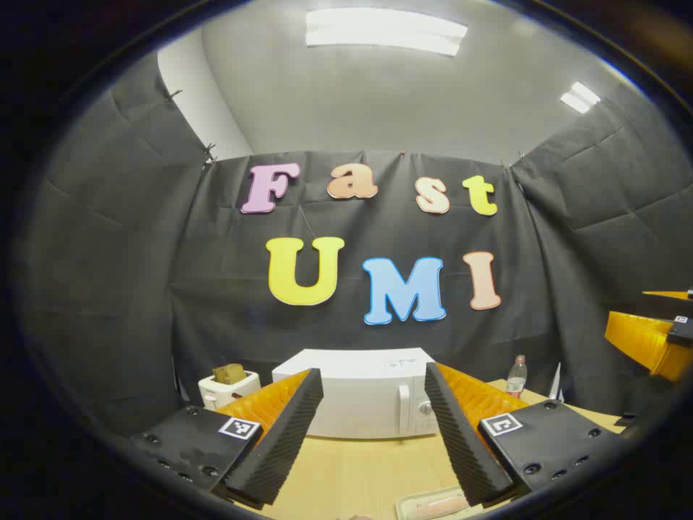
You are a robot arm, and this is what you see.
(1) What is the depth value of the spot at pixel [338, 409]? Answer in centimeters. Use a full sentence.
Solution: The spot at pixel [338, 409] sits 47.5 cm from the camera.
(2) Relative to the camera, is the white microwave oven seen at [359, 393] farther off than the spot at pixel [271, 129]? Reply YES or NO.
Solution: NO
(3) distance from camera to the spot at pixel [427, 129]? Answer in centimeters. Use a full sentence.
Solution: Relative to the camera, the spot at pixel [427, 129] sits at a depth of 220.0 cm.
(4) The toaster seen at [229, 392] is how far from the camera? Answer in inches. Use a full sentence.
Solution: From the viewpoint of this photo, the toaster seen at [229, 392] is 19.8 in away.
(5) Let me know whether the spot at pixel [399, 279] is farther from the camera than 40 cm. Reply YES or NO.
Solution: YES
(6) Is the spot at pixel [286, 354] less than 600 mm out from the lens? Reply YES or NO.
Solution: NO
